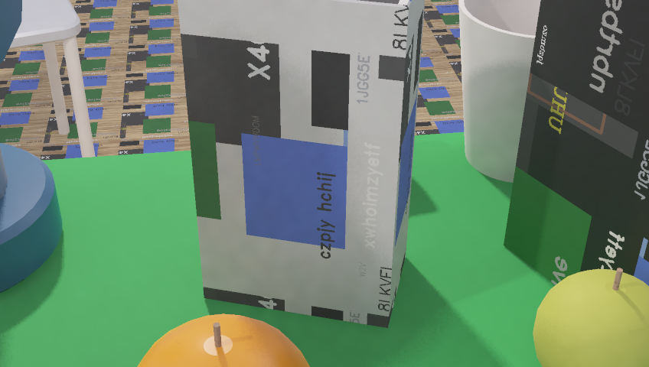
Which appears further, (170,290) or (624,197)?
(170,290)

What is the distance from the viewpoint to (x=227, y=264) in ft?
1.434

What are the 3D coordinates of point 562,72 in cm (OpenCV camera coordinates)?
(11.0, -5.1, 41.4)

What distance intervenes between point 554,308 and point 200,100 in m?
0.176

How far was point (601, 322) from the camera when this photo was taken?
1.207ft

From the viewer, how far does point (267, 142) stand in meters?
0.392

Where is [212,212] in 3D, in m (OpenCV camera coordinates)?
(-0.053, 0.014, 0.421)

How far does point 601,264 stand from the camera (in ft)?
1.411

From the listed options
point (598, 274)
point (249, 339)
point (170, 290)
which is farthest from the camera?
point (170, 290)

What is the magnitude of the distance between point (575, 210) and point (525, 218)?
0.038m

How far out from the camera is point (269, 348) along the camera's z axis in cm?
33.4

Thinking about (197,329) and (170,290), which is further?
(170,290)

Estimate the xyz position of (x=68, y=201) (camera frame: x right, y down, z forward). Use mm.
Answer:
(-150, 11, 524)

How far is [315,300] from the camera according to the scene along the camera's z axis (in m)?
0.437

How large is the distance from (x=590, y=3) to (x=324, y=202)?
14.5 cm

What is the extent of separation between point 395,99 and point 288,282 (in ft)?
0.382

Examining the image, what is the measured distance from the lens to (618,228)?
1.355 ft

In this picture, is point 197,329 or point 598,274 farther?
point 598,274

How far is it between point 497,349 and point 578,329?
0.203 feet

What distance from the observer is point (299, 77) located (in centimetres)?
37.1

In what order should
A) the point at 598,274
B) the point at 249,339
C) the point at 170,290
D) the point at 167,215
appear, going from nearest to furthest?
1. the point at 249,339
2. the point at 598,274
3. the point at 170,290
4. the point at 167,215

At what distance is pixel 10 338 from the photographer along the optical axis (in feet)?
1.409

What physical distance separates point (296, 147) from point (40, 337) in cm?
15.8
